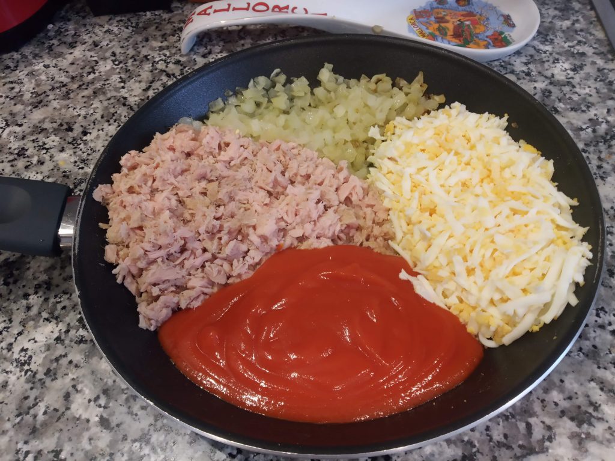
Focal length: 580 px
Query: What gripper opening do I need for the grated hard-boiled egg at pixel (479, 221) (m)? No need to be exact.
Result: About 0.10 metres
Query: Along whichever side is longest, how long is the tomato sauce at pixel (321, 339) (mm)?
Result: About 159 millimetres
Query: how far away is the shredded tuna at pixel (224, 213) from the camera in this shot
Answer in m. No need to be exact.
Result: About 0.32 metres
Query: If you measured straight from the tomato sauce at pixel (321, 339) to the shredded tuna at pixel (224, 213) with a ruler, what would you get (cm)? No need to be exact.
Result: About 9 centimetres
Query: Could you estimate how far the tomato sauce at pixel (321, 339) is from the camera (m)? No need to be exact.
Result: About 0.28 metres
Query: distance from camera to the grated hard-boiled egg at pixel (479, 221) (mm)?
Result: About 311 millimetres
